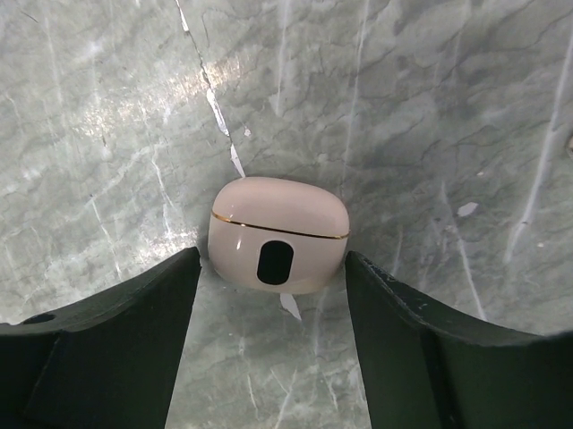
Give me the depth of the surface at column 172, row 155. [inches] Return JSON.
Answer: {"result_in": 5.6}
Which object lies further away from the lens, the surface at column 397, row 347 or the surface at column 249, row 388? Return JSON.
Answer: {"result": "surface at column 249, row 388"}
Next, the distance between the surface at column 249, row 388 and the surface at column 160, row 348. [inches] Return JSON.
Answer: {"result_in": 3.6}
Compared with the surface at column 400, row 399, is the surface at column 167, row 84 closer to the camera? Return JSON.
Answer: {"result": false}
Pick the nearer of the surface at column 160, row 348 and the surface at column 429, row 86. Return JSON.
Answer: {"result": "surface at column 160, row 348"}
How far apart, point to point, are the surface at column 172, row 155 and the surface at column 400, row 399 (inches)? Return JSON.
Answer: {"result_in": 4.6}
